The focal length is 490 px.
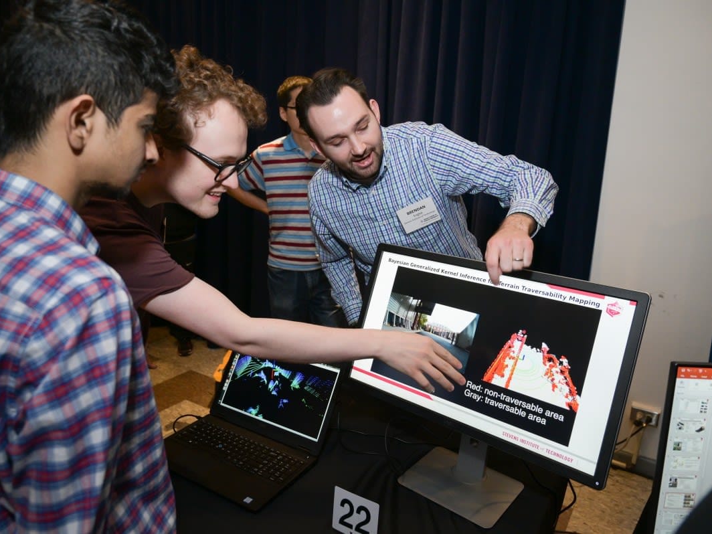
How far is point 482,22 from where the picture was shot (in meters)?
2.40

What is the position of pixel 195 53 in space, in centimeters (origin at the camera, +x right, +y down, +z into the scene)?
(-38, -50, 115)

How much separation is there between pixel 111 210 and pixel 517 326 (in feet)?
2.60

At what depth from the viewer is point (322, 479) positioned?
3.39ft

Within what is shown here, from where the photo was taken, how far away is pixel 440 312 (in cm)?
105

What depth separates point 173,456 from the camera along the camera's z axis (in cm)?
107

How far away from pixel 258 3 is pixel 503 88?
1832 mm

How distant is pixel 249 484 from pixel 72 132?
0.73m

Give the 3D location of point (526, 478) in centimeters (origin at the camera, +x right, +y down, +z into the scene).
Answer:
(37, 46, 108)

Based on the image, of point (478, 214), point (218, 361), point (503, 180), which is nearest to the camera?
point (503, 180)

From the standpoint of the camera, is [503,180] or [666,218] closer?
[503,180]

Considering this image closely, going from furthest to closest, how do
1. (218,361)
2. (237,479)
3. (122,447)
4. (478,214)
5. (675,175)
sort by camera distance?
(218,361), (478,214), (675,175), (237,479), (122,447)

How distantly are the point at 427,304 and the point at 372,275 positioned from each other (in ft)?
0.49

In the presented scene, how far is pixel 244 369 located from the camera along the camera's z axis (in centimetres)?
126

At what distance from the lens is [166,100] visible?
2.65 ft

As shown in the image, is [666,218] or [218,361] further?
[218,361]

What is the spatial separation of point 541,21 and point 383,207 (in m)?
1.27

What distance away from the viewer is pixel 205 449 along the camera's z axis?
3.63 feet

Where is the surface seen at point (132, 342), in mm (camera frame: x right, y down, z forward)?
(-269, 91, 586)

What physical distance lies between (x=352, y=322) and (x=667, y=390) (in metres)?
1.05

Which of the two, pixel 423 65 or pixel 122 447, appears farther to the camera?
pixel 423 65

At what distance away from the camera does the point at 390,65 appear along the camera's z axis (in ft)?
8.86

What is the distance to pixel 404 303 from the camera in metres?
1.10
